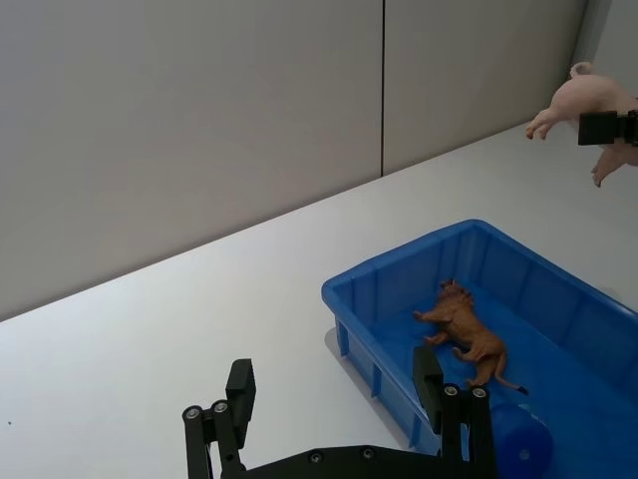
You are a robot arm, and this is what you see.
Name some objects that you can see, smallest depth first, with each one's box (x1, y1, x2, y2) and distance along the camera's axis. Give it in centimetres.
blue round object: [490, 404, 553, 479], 24.0 cm
blue plastic bin: [322, 220, 638, 479], 32.2 cm
brown lion figurine: [414, 279, 527, 394], 33.3 cm

